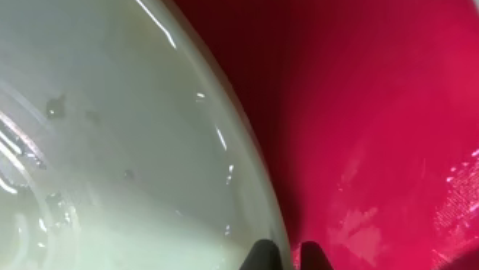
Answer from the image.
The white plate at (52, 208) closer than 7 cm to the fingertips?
Yes
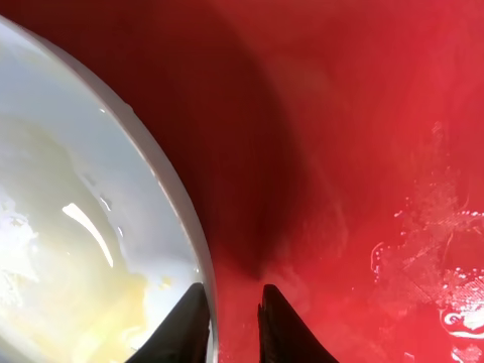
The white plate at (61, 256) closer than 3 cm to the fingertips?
No
